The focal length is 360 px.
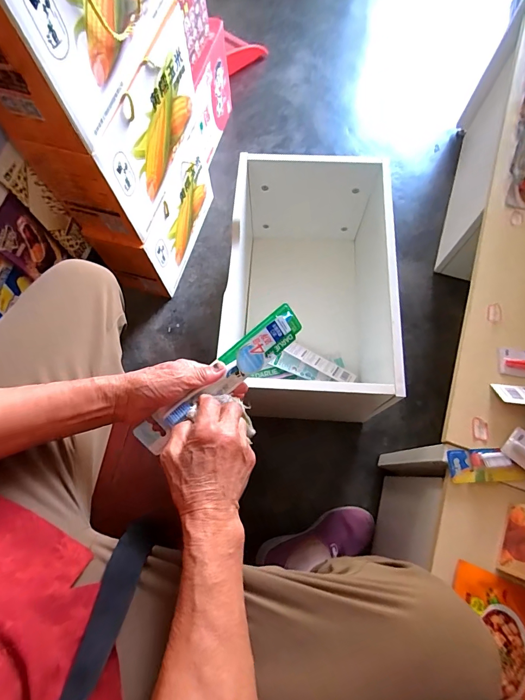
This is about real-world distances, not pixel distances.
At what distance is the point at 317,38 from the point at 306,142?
44.3 cm

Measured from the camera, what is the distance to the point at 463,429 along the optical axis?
1.561ft

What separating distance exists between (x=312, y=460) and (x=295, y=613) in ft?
1.699

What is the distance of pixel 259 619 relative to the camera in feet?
0.954

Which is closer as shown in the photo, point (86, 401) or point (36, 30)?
point (86, 401)

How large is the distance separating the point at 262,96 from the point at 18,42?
89.0 centimetres

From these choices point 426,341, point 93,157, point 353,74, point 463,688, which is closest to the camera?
point 463,688

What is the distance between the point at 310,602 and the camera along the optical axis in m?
0.293

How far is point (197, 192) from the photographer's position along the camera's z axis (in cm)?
88.5

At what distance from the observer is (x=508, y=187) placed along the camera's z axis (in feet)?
1.923

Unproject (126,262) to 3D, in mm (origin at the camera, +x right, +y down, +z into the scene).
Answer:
(-299, -193, 784)

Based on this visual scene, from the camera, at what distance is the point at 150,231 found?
0.711m

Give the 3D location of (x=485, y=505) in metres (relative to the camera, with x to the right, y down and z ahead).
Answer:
(0.280, 0.195, 0.446)

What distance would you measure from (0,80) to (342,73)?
1020 mm

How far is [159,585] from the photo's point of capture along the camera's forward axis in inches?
12.27

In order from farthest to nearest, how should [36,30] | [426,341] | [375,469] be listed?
1. [426,341]
2. [375,469]
3. [36,30]

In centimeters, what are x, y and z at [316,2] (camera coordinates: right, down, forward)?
(18.1, -117.6, 120.6)

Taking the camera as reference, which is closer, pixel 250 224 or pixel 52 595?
pixel 52 595

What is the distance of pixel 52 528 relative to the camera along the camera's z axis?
0.330m

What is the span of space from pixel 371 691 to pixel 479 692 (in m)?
0.083

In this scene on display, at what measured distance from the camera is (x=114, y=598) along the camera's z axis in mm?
297

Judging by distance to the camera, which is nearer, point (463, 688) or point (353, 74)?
point (463, 688)

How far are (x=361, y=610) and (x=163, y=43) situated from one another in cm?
79.7
